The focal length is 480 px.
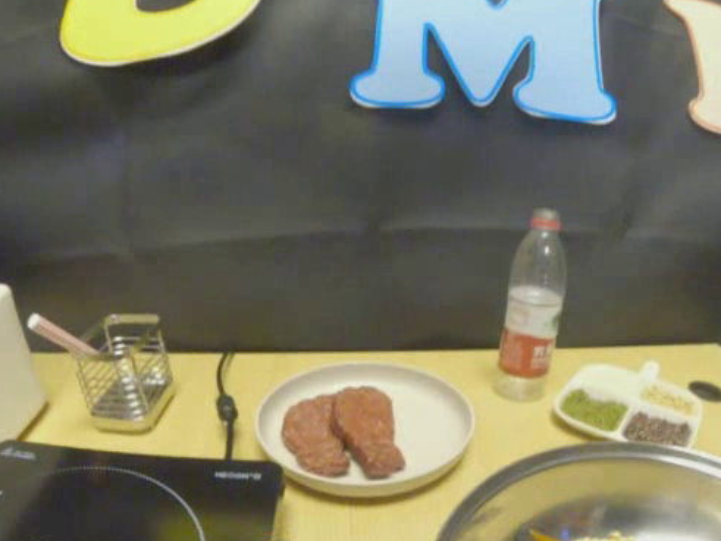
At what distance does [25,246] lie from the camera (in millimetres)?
558

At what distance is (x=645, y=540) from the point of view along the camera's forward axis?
0.245 meters

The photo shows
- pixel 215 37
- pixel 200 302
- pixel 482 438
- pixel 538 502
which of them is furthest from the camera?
pixel 200 302

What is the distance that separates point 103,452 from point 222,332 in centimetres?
31.4

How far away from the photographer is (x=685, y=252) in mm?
571

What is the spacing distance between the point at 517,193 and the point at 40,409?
2.212 ft

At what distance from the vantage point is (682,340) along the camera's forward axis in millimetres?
617

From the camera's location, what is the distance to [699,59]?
1.621ft

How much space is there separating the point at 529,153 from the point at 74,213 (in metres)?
0.611

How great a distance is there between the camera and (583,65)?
1.703 ft

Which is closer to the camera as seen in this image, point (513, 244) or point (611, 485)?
point (611, 485)

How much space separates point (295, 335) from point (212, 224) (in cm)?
20.8

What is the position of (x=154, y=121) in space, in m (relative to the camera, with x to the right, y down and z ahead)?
(-0.263, -0.225, 0.538)

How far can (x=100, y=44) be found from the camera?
49.4 cm

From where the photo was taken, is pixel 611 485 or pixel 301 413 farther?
pixel 301 413

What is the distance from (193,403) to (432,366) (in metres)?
0.303

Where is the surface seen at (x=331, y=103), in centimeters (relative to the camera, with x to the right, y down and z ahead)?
(-3.9, -23.8, 55.4)

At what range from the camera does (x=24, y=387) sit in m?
0.421

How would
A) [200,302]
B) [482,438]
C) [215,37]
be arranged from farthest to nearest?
1. [200,302]
2. [215,37]
3. [482,438]

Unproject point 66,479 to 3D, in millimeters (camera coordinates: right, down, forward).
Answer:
(-239, 175, 284)

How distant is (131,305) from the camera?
1.989ft

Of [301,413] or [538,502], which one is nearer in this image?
[538,502]

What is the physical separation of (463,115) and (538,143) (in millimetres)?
105
